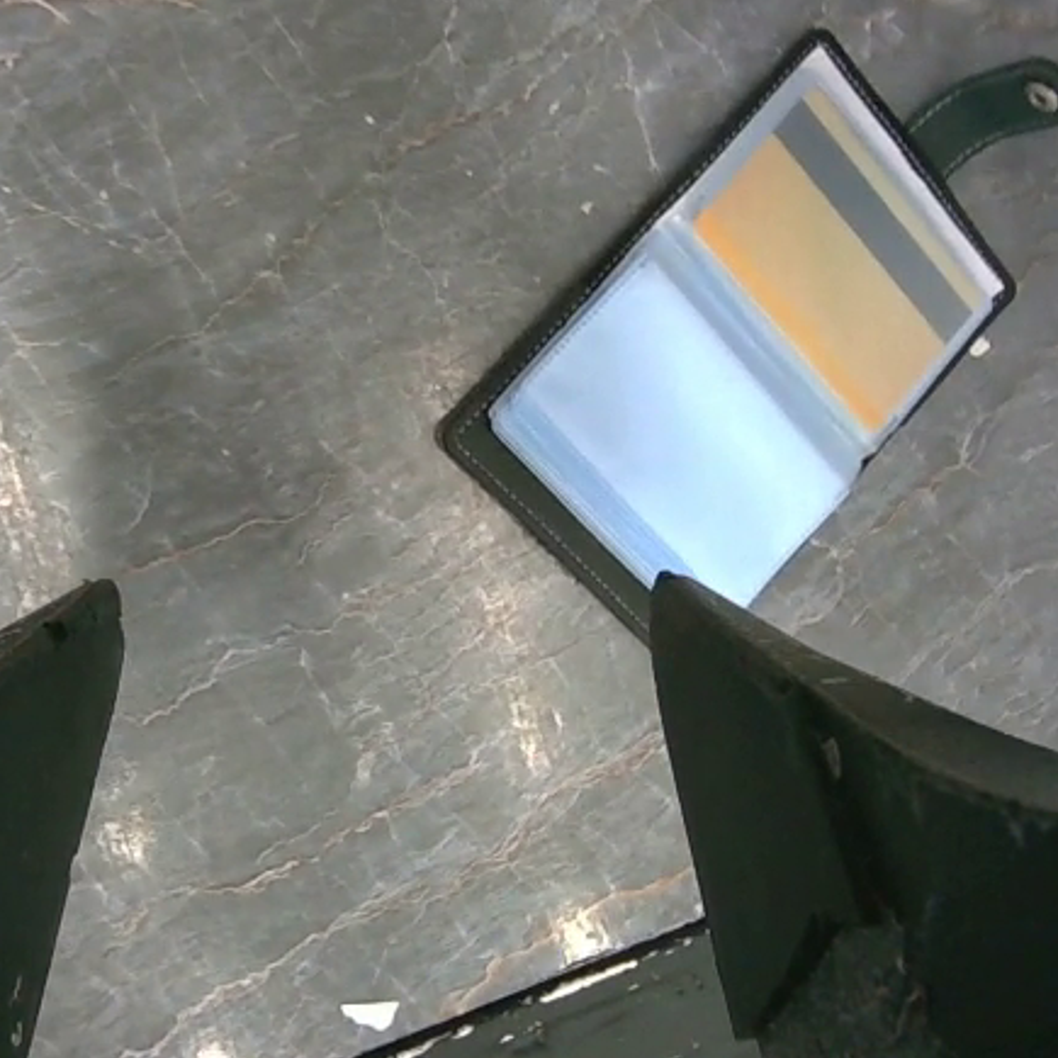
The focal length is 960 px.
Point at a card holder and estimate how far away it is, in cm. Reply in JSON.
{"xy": [704, 397], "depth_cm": 26.2}
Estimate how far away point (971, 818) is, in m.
0.07
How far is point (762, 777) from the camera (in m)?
0.10
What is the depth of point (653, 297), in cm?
25.5
